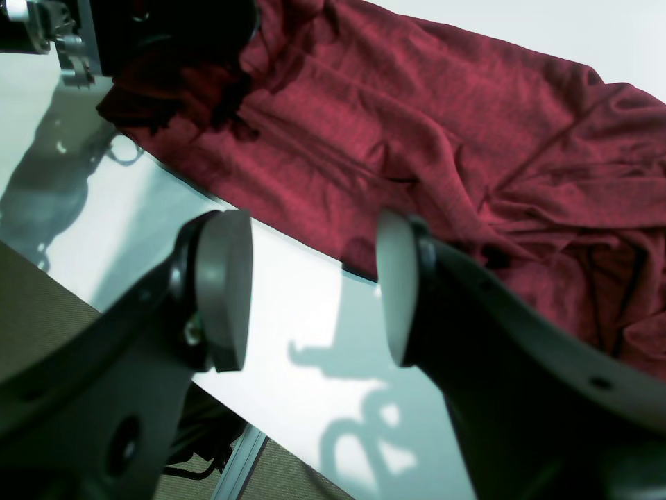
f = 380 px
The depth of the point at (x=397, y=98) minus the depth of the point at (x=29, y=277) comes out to -37.1 inches.
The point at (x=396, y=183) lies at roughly 10.2 inches from the camera.
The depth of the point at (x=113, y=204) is 11.5 inches.
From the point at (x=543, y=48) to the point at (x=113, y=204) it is 13.3 inches.
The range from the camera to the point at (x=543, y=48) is 10.7 inches.
